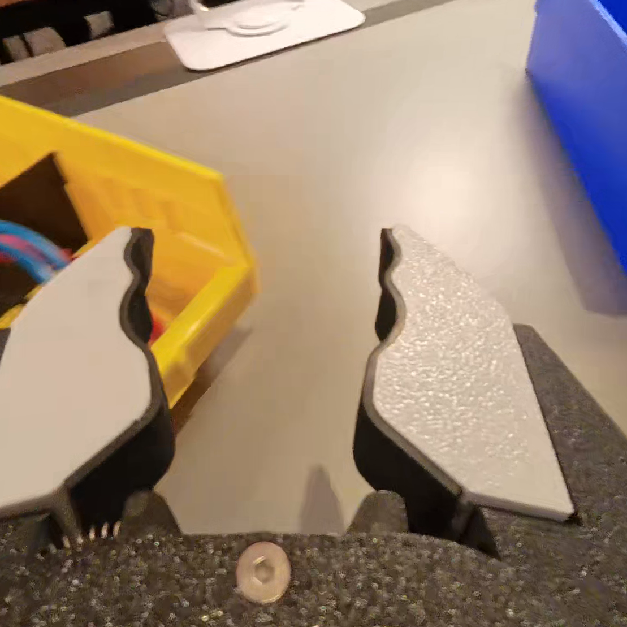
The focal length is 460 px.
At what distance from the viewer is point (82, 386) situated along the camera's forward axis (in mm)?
74

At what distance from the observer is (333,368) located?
263mm

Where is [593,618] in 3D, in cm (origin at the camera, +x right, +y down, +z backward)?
(2.9, 3.2, -5.8)

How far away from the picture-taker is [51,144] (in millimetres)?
256

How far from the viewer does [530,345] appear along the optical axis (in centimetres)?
9.1

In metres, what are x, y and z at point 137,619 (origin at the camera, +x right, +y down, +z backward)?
(-0.018, 0.030, -0.048)

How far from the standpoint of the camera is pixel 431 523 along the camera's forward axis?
0.243ft

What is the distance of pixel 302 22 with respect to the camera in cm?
52.2

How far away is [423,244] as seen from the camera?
11.8 centimetres

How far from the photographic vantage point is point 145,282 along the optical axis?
0.392 feet

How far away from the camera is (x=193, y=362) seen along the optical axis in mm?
225
